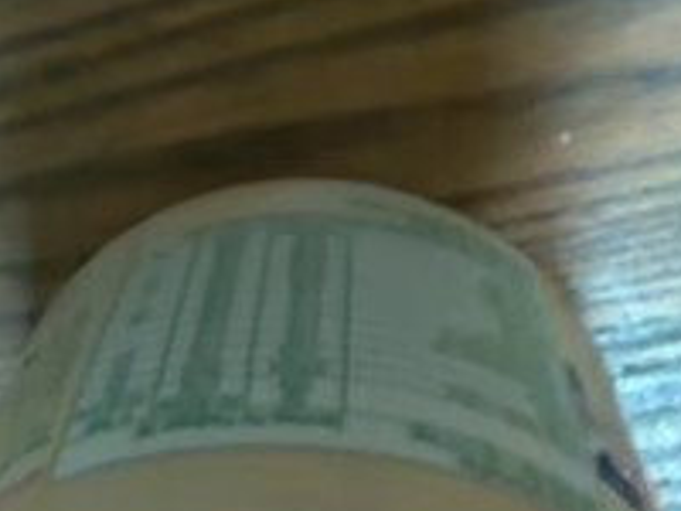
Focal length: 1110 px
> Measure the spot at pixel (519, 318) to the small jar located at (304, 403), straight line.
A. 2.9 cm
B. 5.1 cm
A.
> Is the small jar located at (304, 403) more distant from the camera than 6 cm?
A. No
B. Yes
B.
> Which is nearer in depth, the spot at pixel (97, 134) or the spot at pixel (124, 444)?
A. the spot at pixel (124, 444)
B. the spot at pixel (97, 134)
A.
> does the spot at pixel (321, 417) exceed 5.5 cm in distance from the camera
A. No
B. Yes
B.
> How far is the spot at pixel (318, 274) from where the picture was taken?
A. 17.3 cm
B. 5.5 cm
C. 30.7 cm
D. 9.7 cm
D.
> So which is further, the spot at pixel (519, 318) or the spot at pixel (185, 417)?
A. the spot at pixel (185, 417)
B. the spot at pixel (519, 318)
B.
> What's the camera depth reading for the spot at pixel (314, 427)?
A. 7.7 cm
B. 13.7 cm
A.
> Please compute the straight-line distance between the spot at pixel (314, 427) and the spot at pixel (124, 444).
1.3 cm
